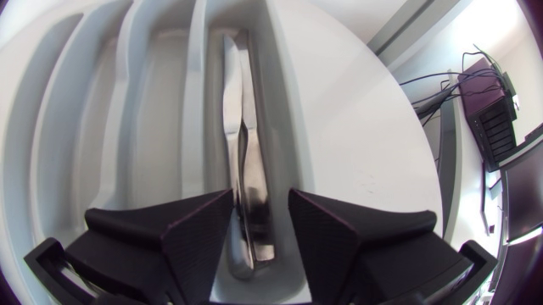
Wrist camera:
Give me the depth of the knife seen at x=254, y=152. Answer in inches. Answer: 6
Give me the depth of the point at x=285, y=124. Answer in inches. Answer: 5
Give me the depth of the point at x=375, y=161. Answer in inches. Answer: 7
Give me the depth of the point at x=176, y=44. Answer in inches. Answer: 7
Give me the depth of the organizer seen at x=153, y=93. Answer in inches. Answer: 6
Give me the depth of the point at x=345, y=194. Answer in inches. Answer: 7
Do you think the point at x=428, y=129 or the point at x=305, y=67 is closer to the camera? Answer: point at x=305, y=67
